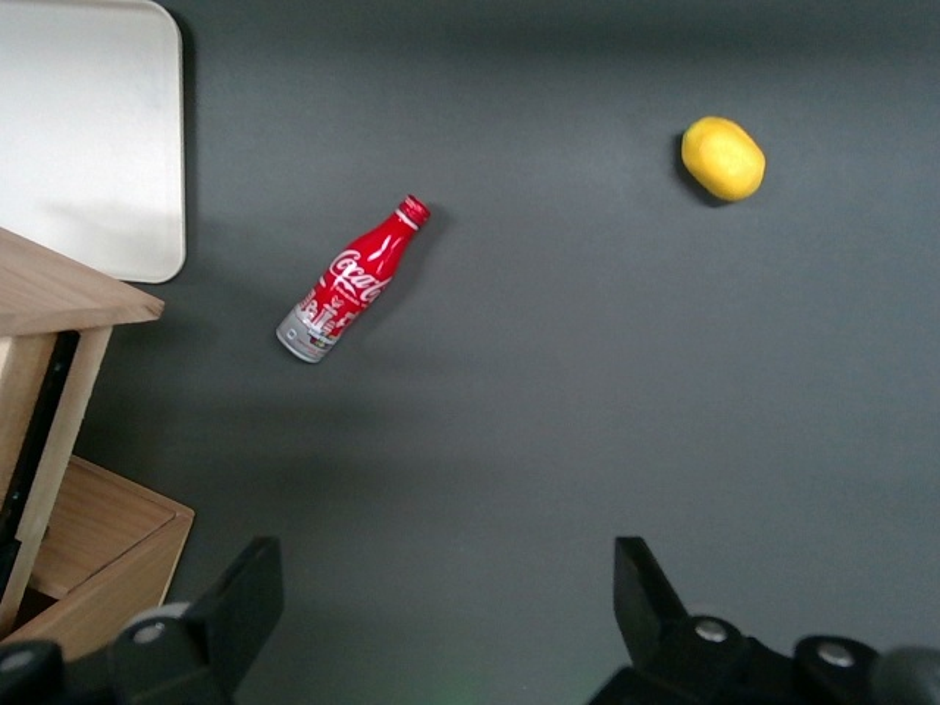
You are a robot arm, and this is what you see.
**Question:** Which way sideways should the yellow lemon move so that it sits halfway across the photo horizontally?
**Answer:** left

**Question:** Is the red cola bottle more than 0.96 inches in width?
**Answer:** Yep.

**Question:** Given that the yellow lemon won't move, must the red cola bottle go left or right to reach it?
**Answer:** right

**Question:** Considering only the image's vertical axis, to reach the red cola bottle, which way does the yellow lemon need to move?
**Answer:** down

